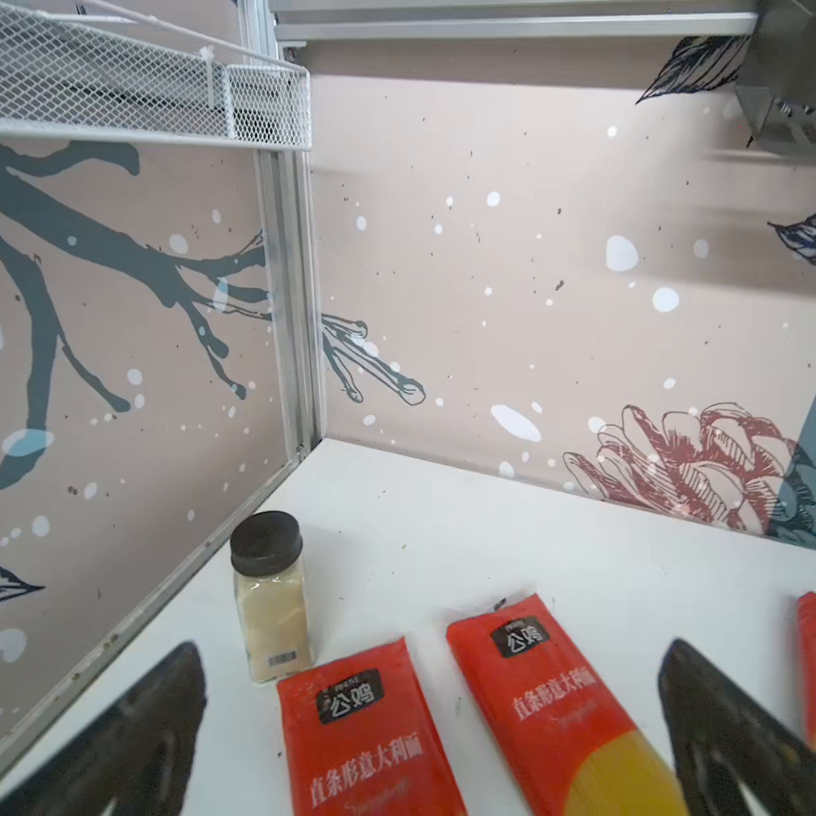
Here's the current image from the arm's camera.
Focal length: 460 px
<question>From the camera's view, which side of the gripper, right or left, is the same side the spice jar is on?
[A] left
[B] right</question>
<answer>A</answer>
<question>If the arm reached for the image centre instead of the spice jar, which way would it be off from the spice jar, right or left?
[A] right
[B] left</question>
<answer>A</answer>
